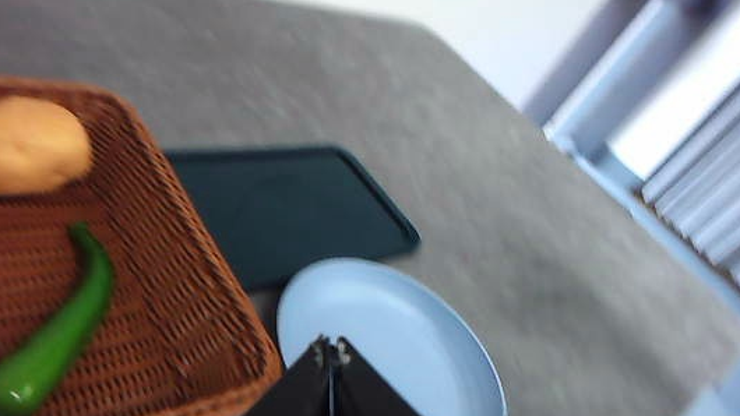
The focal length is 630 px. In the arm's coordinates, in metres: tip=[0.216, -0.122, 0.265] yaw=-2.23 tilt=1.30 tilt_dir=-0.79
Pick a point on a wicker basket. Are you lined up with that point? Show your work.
Wicker basket: at (189, 314)
Going straight down, the gripper lands: below the image
Error right in the image ≈ -0.002 m
Error up in the image ≈ 0.216 m
Image right, in the arm's axes = (cos(yaw), sin(yaw)) = (cos(-2.23), sin(-2.23)) = (-0.612, -0.790)
Image up, in the arm's axes = (-sin(yaw), cos(yaw)) = (0.790, -0.612)
Move = error right × image right + error up × image up = -0.002 × (-0.612, -0.790) + 0.216 × (0.790, -0.612) = (0.172, -0.131) m
Target = tip + move = (0.216, -0.122) + (0.172, -0.131) = (0.388, -0.253) m
Length of the move = √(0.172² + (-0.131)²) = 0.216 m
Lined up (within 0.02 m)? 0.216 ≥ 0.02, so no
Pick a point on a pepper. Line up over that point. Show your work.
Pepper: at (45, 344)
Going straight down, the gripper lands: below the image
Error right in the image ≈ -0.073 m
Error up in the image ≈ 0.157 m
Image right, in the arm's axes = (cos(yaw), sin(yaw)) = (cos(-2.23), sin(-2.23)) = (-0.612, -0.790)
Image up, in the arm's axes = (-sin(yaw), cos(yaw)) = (0.790, -0.612)
Move = error right × image right + error up × image up = -0.073 × (-0.612, -0.790) + 0.157 × (0.790, -0.612) = (0.169, -0.038) m
Target = tip + move = (0.216, -0.122) + (0.169, -0.038) = (0.385, -0.160) m
Length of the move = √(0.169² + (-0.038)²) = 0.173 m
Lined up to begin with (within 0.02 m)? 0.173 ≥ 0.02, so no
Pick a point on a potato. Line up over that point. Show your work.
Potato: at (20, 145)
Going straight down, the gripper lands: below the image
Error right in the image ≈ -0.136 m
Error up in the image ≈ 0.279 m
Image right, in the arm's axes = (cos(yaw), sin(yaw)) = (cos(-2.23), sin(-2.23)) = (-0.612, -0.790)
Image up, in the arm's axes = (-sin(yaw), cos(yaw)) = (0.790, -0.612)
Move = error right × image right + error up × image up = -0.136 × (-0.612, -0.790) + 0.279 × (0.790, -0.612) = (0.304, -0.063) m
Target = tip + move = (0.216, -0.122) + (0.304, -0.063) = (0.520, -0.185) m
Length of the move = √(0.304² + (-0.063)²) = 0.310 m
Lined up to begin with (within 0.02 m)? 0.310 ≥ 0.02, so no
